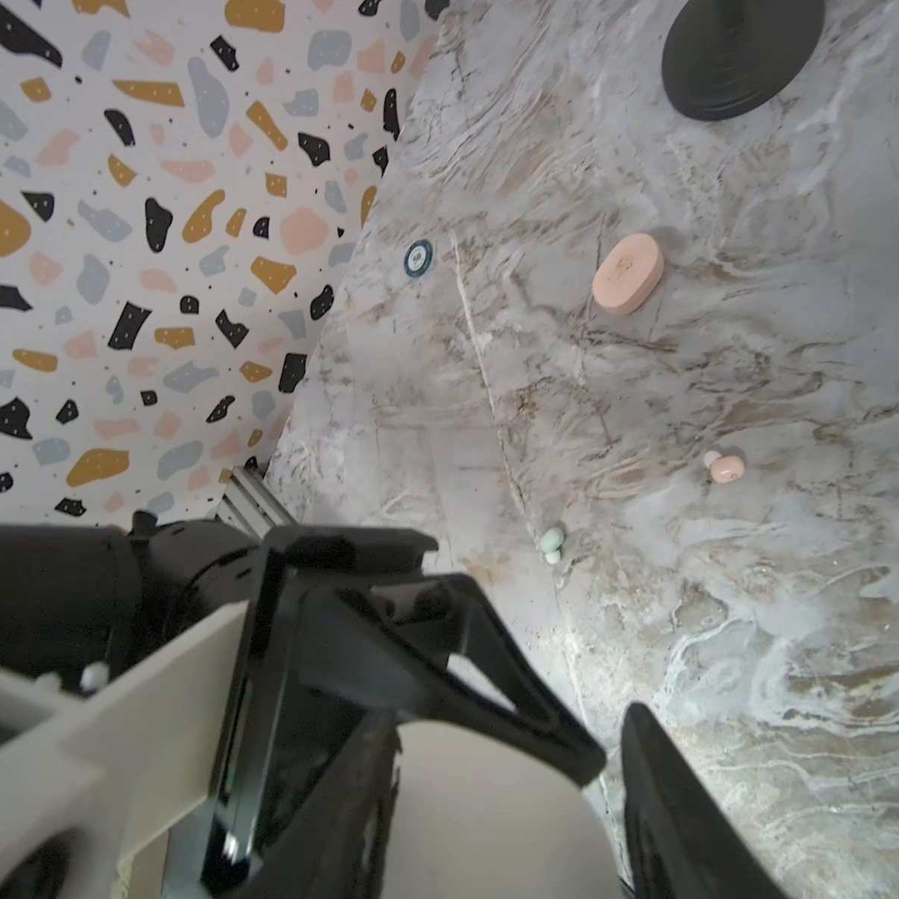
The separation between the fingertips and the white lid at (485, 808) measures 1.2cm.
